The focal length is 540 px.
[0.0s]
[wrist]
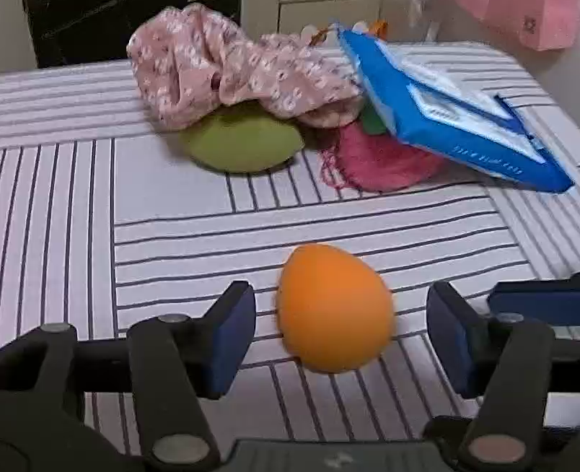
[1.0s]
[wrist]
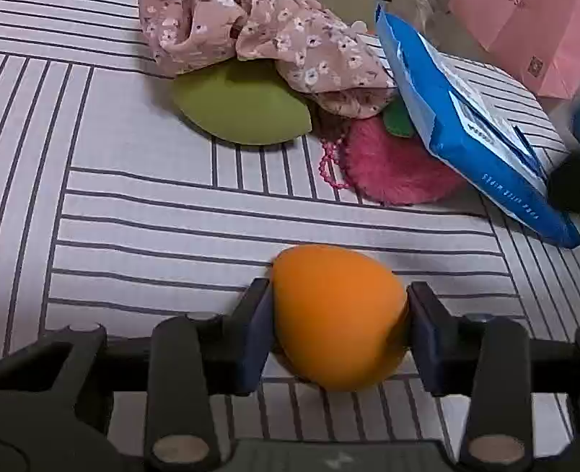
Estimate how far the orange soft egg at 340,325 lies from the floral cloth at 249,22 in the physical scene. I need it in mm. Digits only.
99
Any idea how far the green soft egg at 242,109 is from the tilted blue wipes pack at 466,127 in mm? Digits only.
83
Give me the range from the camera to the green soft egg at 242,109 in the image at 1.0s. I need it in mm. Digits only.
198
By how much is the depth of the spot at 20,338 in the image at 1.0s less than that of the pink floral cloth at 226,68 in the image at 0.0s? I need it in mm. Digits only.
63
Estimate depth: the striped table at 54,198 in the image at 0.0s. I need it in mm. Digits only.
238
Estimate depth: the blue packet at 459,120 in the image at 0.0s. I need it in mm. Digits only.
227
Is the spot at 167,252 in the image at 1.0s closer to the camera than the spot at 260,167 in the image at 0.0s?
yes
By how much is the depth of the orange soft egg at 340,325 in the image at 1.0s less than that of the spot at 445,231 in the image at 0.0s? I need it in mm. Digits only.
106
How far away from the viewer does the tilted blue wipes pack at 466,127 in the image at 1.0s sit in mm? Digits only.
183
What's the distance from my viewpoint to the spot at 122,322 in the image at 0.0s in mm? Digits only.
201
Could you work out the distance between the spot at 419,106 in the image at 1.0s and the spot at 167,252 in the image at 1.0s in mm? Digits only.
99
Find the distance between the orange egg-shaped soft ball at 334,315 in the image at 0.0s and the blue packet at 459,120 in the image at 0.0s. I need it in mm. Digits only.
109
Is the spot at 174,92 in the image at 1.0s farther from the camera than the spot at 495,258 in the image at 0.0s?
no
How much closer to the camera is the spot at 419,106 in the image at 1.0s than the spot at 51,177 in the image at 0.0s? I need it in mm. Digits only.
68
